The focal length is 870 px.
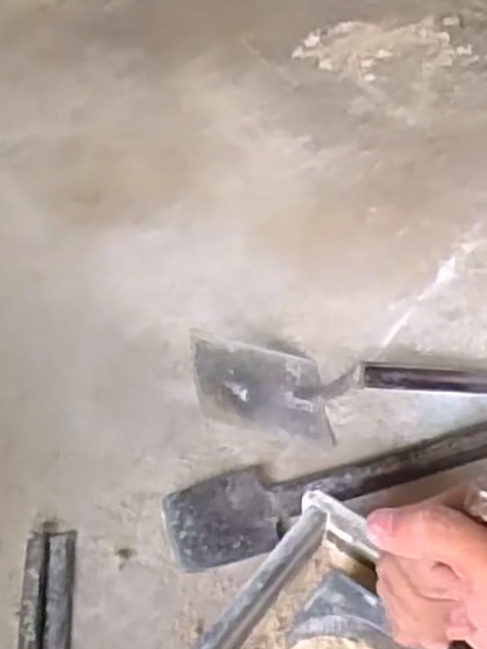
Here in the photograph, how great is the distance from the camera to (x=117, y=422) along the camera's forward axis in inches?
32.68

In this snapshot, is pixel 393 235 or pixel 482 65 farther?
pixel 482 65

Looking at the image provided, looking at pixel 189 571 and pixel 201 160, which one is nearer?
pixel 189 571

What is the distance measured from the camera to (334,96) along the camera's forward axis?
1.140 m

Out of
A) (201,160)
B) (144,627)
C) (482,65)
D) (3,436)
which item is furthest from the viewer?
(482,65)

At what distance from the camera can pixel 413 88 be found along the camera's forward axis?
113.3 cm

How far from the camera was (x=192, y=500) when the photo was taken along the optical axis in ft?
2.401

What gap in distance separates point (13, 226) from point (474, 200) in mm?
506

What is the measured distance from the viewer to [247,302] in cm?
90.4

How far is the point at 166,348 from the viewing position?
2.846 ft

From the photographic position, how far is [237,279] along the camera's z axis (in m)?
0.921

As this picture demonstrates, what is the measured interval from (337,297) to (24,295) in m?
0.326

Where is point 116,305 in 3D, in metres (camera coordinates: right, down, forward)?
(-0.128, -0.016, 0.912)

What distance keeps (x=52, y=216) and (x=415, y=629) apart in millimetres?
742

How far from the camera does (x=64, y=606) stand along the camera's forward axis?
704 mm

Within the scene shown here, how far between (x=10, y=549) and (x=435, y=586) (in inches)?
20.20

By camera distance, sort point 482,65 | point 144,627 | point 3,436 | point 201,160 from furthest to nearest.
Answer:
1. point 482,65
2. point 201,160
3. point 3,436
4. point 144,627

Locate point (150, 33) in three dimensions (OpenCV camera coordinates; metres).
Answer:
(-0.118, -0.371, 1.222)

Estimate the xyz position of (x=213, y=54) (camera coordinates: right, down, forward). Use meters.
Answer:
(-0.035, -0.332, 1.172)

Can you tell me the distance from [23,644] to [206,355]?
0.287 meters

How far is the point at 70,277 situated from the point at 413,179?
0.397 m

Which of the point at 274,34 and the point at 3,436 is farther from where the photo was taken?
the point at 274,34

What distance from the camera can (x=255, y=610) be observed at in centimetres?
56.1
